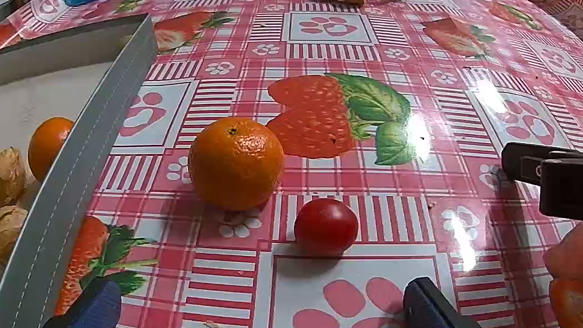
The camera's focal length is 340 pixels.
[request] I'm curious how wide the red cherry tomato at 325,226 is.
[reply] 24 mm
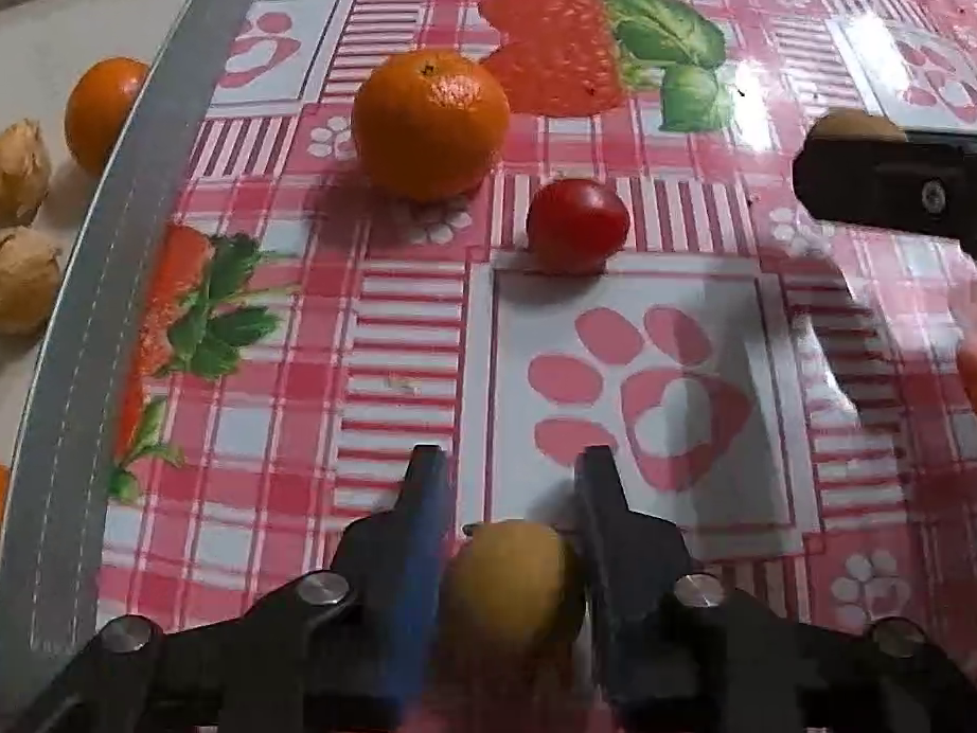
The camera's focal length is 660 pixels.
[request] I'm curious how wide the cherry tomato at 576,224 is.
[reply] 24 mm
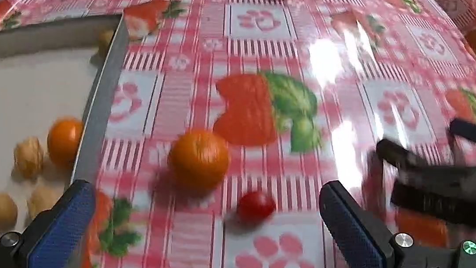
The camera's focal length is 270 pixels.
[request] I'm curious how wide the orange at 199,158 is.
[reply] 37 mm
